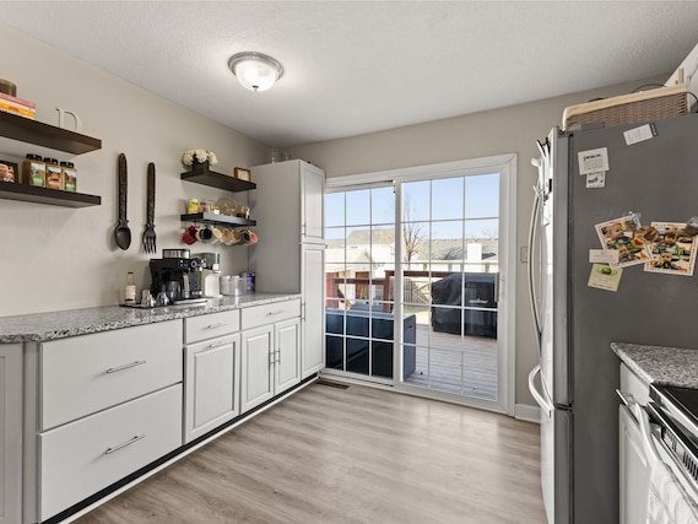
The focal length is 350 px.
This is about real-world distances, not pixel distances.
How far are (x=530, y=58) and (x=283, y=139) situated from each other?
2.22m

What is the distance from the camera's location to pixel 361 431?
2473 millimetres

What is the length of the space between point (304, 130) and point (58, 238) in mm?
2153

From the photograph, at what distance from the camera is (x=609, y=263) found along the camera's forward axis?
1362mm

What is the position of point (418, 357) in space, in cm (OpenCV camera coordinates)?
(63, 88, 323)

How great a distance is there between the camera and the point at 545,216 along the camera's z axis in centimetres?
166

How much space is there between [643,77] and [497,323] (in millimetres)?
1944

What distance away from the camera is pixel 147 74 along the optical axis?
226 centimetres

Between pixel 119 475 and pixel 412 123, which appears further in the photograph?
pixel 412 123

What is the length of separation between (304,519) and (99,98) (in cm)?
274

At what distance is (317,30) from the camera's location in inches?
73.2

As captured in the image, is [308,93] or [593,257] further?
[308,93]

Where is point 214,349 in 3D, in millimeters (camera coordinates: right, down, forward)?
(-904, 580, 2275)

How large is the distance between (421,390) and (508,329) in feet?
3.07

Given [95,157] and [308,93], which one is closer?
[95,157]

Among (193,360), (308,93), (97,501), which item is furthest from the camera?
(308,93)

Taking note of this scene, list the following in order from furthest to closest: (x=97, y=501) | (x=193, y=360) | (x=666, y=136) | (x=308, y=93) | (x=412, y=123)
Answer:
(x=412, y=123) > (x=308, y=93) > (x=193, y=360) > (x=97, y=501) > (x=666, y=136)

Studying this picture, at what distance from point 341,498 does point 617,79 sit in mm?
3123

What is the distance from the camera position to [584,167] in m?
1.40

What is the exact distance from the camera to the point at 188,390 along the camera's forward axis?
6.88 feet

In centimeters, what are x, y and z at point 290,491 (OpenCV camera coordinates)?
(-31, 121, 182)

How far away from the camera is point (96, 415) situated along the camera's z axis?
5.32 feet

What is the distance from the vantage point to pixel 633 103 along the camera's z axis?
147 centimetres
